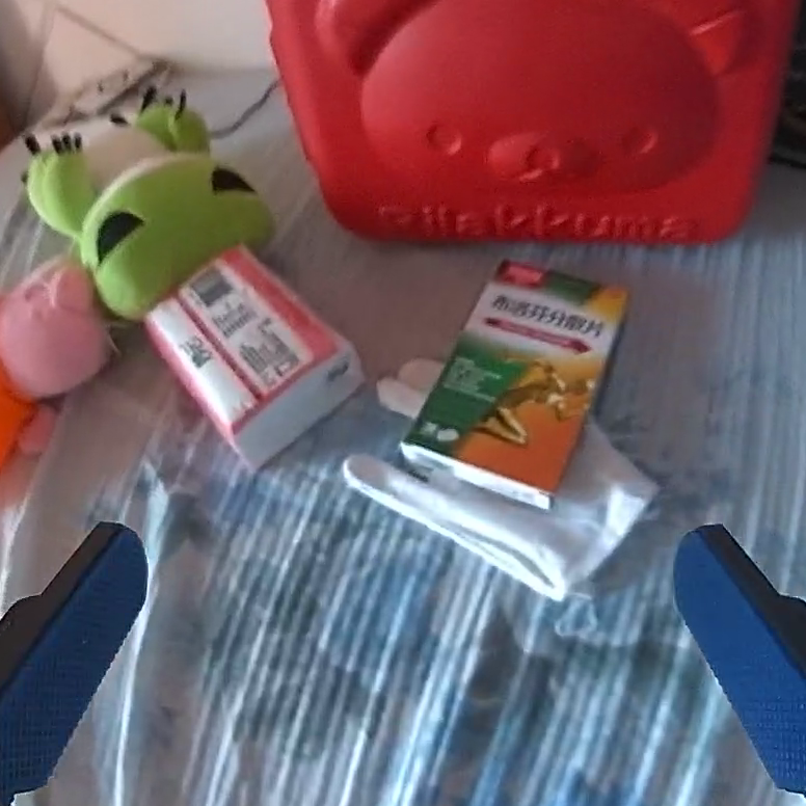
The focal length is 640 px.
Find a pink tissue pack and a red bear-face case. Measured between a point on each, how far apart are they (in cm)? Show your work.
Pink tissue pack: pixel (248, 350), depth: about 32.6 cm
Red bear-face case: pixel (529, 49), depth: about 27.2 cm
Offset across the image: about 19.7 cm
Depth offset = 32.6 - 27.2 = 5.4 cm
Total distance = sqrt(offset across the image^2 + depth offset^2) = sqrt(19.7^2 + 5.4^2) = 20.4 cm
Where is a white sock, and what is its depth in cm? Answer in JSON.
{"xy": [508, 516], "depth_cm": 29.8}
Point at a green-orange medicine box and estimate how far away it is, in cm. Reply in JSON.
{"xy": [518, 392], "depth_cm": 32.0}
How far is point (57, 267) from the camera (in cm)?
35.9
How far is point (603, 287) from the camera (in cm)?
35.3
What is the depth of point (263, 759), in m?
0.25
